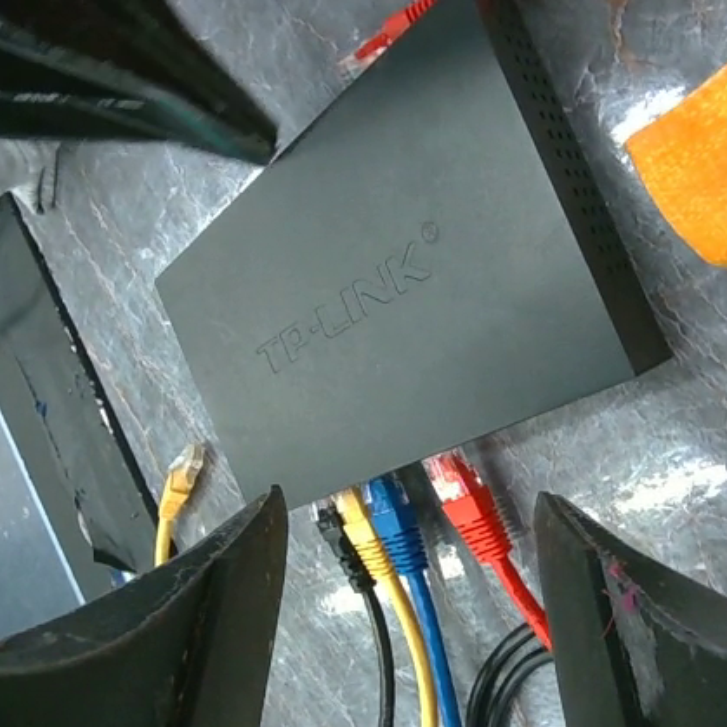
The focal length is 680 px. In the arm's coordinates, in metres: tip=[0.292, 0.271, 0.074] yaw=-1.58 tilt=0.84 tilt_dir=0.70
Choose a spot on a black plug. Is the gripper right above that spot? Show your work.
Black plug: pixel (332, 519)
Going straight down, the gripper lands at: (540, 441)
Offset right in the image ≈ -0.073 m
Offset up in the image ≈ -0.038 m
Image right, in the arm's axes = (cos(yaw), sin(yaw)) = (cos(-1.58), sin(-1.58)) = (-0.009, -1.000)
Image up, in the arm's axes = (-sin(yaw), cos(yaw)) = (1.000, -0.009)
Move = offset right · image right + offset up · image up = -0.073 · (-0.009, -1.000) + (-0.038) · (1.000, -0.009) = (-0.037, 0.073) m
New position = tip + move = (0.292, 0.271) + (-0.037, 0.073) = (0.255, 0.344) m
Length of the move = √((-0.037)² + 0.073²) = 0.082 m
Lined up (within 0.02 m)? 0.082 ≥ 0.02, so no
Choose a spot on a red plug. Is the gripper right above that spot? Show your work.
Red plug: pixel (472, 509)
Going straight down, the gripper lands at: (540, 441)
Offset right in the image ≈ -0.015 m
Offset up in the image ≈ -0.020 m
Image right, in the arm's axes = (cos(yaw), sin(yaw)) = (cos(-1.58), sin(-1.58)) = (-0.009, -1.000)
Image up, in the arm's axes = (-sin(yaw), cos(yaw)) = (1.000, -0.009)
Move = offset right · image right + offset up · image up = -0.015 · (-0.009, -1.000) + (-0.020) · (1.000, -0.009) = (-0.020, 0.015) m
New position = tip + move = (0.292, 0.271) + (-0.020, 0.015) = (0.272, 0.286) m
Length of the move = √((-0.020)² + 0.015²) = 0.025 m
Lined up (within 0.02 m)? 0.025 ≥ 0.02, so no
